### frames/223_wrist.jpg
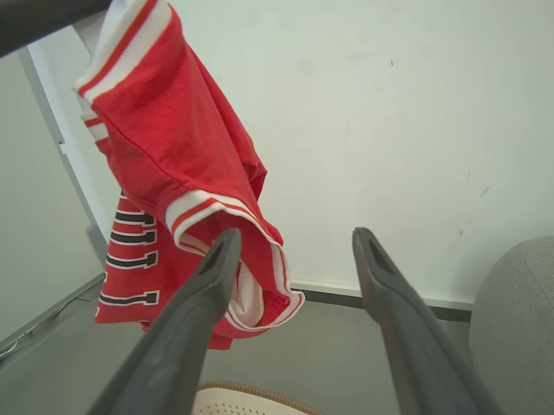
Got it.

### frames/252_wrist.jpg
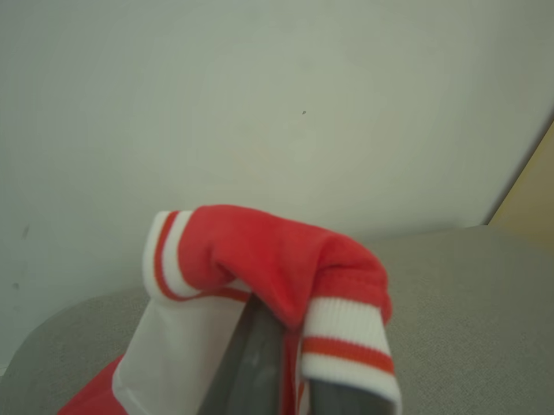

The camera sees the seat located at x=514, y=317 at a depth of 12.4 inches.
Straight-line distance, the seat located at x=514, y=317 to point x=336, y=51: 16.8 inches.
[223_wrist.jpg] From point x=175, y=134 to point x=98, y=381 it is 31.1 inches.
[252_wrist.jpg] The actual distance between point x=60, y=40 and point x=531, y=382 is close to 23.1 inches.
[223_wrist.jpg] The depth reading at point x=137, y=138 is 5.5 inches.
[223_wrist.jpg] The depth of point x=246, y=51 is 23.2 inches.
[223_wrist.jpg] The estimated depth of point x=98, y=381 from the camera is 26.4 inches.
